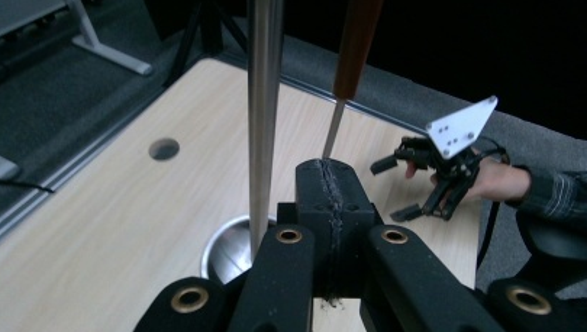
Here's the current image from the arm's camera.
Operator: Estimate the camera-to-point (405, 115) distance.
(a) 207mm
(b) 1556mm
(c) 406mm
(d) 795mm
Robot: b
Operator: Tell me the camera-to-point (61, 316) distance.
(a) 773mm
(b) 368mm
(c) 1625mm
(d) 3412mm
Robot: b
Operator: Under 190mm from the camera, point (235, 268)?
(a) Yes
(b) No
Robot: b
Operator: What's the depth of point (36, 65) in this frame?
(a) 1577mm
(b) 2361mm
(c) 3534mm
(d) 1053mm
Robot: a
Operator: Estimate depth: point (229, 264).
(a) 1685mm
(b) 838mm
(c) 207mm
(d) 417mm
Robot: d
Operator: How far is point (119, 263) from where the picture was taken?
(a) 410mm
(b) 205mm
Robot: a
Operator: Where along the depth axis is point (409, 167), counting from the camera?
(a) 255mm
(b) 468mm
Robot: b
